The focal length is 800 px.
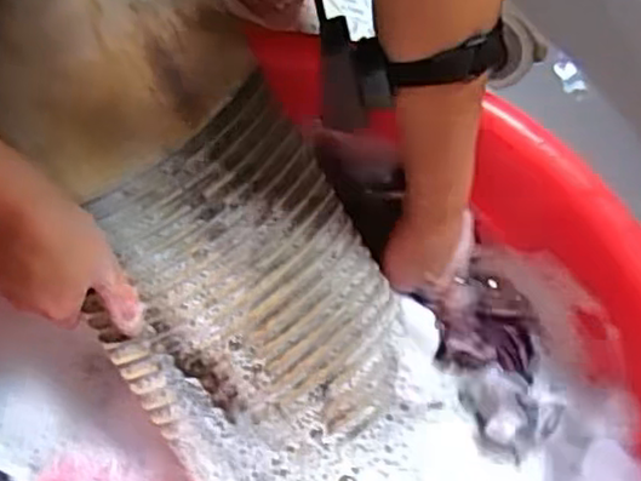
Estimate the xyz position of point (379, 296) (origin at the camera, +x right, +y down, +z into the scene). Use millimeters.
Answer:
(40, 39, 593)

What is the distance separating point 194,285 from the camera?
21.26 inches

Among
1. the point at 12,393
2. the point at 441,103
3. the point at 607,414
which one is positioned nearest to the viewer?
the point at 441,103

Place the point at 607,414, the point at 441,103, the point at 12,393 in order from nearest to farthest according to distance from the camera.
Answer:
1. the point at 441,103
2. the point at 12,393
3. the point at 607,414

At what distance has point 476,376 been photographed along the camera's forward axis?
0.61 metres

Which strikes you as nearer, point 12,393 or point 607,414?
point 12,393

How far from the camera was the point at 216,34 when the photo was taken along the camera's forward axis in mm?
524

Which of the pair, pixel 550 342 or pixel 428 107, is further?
pixel 550 342

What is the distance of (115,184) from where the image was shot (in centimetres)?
50.8

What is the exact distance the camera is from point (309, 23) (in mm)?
718

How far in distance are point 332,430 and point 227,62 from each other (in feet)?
0.89

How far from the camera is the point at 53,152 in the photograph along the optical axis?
48.6 cm

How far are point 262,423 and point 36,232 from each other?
8.48 inches

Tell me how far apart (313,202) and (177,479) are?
0.714ft

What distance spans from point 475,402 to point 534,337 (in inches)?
2.77

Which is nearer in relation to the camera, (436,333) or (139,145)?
(139,145)

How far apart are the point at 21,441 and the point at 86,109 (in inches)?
9.79

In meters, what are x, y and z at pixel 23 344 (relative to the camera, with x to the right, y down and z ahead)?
(-0.218, 0.078, 0.566)

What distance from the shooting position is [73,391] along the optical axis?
22.51 inches

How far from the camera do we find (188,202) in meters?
0.53

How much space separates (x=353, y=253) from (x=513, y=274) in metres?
0.15

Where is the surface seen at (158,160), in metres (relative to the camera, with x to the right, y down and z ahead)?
(-0.107, -0.053, 0.516)

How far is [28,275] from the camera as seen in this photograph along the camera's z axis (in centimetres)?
47.0
